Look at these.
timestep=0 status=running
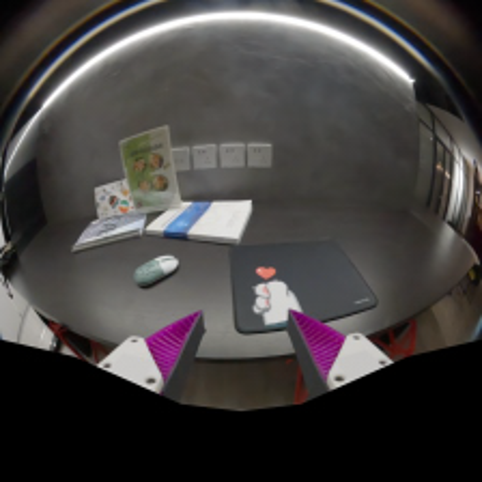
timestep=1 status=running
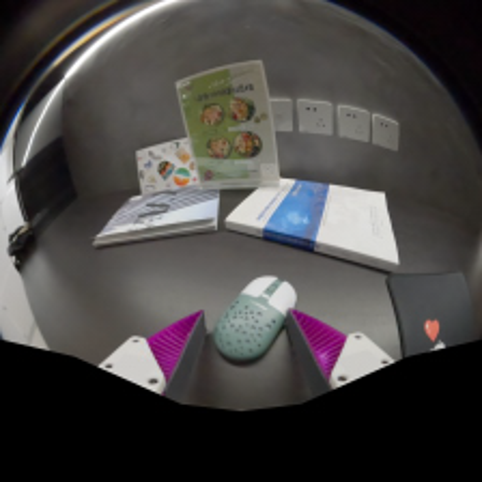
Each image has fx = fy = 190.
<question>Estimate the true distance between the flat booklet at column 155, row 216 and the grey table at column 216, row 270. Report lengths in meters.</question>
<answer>About 0.220 meters.</answer>
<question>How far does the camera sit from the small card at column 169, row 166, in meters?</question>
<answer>About 0.498 meters.</answer>
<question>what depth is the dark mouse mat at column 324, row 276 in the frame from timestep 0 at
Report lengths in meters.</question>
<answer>About 0.379 meters.</answer>
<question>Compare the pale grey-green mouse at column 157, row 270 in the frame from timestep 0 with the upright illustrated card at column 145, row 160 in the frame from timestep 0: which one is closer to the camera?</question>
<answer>The pale grey-green mouse.</answer>
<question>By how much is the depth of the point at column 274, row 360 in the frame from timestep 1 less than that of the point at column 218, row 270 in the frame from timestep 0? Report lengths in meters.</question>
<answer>0.251 meters.</answer>
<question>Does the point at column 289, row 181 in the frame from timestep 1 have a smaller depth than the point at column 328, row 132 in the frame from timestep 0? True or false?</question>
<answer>True.</answer>
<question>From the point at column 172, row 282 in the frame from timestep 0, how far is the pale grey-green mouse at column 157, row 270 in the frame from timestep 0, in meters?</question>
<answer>About 0.043 meters.</answer>
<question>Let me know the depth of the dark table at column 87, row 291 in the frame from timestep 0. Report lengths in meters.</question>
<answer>About 0.320 meters.</answer>
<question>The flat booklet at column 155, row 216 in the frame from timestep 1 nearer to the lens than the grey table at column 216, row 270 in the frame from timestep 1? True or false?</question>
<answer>False.</answer>
